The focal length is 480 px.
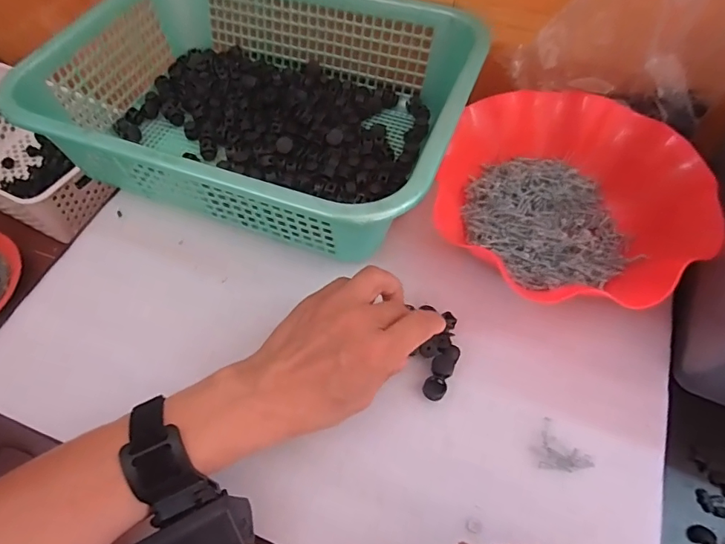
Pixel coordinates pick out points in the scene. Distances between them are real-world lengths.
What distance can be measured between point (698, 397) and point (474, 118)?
11.72 inches

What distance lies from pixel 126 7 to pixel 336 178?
303 mm

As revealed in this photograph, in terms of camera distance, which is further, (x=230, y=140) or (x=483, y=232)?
(x=230, y=140)

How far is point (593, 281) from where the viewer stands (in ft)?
1.312

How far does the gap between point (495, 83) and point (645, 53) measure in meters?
0.149

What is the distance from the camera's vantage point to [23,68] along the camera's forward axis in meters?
0.418

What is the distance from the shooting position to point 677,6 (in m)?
0.388

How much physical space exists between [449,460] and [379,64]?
0.418 metres

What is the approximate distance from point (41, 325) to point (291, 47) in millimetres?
405

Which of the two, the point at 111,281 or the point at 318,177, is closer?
the point at 111,281

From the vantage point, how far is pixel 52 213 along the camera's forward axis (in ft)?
2.118

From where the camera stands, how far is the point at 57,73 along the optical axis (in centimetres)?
44.9

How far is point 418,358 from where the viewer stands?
0.382 meters

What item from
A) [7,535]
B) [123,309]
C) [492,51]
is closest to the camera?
[7,535]

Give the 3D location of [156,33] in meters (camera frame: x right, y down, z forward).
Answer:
(-0.240, -0.274, 0.549)

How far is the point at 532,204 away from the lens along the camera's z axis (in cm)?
45.4

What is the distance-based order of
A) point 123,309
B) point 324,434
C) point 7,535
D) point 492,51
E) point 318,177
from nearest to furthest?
point 7,535
point 324,434
point 123,309
point 318,177
point 492,51

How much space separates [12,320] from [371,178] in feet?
1.129

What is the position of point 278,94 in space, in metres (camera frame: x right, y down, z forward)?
(-0.091, -0.188, 0.512)

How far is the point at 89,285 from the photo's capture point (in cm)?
40.5

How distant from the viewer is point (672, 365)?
15.30 inches

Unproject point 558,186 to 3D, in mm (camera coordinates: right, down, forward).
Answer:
(181, -78, 462)

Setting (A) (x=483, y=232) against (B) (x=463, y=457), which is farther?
(A) (x=483, y=232)
